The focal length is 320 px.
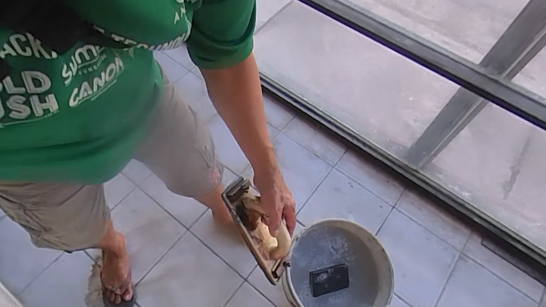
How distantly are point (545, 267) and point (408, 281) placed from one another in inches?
23.56

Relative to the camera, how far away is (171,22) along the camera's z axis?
0.278 m

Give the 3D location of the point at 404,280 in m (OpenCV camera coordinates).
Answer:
(0.518, 0.500, 1.266)

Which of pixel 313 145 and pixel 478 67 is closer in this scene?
pixel 478 67

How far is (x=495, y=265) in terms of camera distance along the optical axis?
135.3 cm

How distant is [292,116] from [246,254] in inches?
29.21

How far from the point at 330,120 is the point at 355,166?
268mm

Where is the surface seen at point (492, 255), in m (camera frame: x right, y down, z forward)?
(0.942, 0.438, 1.377)

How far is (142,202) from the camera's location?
1.358 metres

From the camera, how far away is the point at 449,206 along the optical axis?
4.707 ft

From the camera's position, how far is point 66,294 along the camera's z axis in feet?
3.853

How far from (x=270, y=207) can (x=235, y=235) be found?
70.0cm

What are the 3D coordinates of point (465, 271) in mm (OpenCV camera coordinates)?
(798, 489, 1332)

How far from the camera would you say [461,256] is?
1351 millimetres

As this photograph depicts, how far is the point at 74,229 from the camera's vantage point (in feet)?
2.458

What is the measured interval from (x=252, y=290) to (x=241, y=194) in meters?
0.689

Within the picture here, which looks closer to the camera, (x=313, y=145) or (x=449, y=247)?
(x=449, y=247)

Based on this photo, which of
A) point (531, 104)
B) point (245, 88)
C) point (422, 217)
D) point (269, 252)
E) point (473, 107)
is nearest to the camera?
point (245, 88)

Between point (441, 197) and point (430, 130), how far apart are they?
1.068ft

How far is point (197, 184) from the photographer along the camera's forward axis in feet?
2.800

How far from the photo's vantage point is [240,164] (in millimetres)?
1467

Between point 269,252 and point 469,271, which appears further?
point 469,271

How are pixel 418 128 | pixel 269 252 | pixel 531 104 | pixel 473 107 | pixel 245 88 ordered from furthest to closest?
pixel 418 128 > pixel 473 107 > pixel 531 104 > pixel 269 252 > pixel 245 88
